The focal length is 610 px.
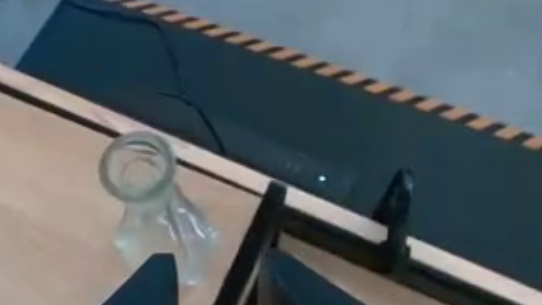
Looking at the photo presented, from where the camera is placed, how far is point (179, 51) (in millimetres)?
1612

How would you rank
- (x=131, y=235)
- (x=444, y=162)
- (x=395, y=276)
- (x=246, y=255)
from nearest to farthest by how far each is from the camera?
(x=246, y=255)
(x=131, y=235)
(x=395, y=276)
(x=444, y=162)

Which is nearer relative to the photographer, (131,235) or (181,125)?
(131,235)

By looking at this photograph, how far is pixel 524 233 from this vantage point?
55.90 inches

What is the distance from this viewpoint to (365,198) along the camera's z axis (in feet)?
3.188

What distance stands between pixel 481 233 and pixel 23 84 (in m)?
1.105

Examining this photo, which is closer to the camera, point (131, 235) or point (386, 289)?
point (131, 235)

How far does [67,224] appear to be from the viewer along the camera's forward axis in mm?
394

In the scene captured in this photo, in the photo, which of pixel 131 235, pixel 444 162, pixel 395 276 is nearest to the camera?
pixel 131 235

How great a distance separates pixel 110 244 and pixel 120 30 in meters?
1.351

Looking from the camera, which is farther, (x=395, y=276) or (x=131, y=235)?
(x=395, y=276)

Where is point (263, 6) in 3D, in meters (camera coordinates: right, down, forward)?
(-0.028, -0.407, 1.724)

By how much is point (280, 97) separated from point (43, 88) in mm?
986

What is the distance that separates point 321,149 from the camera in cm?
149.0

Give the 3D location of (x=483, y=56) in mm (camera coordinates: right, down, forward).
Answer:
(529, -243, 1670)

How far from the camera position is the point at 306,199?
0.564 meters

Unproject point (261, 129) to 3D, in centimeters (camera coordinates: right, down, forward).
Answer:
(-2.8, -5.7, 151.1)

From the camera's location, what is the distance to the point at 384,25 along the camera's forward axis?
1.704 m

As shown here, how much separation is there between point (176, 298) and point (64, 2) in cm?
175.4

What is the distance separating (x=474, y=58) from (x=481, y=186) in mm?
377

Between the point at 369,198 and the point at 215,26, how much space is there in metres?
0.854

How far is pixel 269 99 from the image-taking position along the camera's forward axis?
5.086 feet

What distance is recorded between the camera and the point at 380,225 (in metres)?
0.558
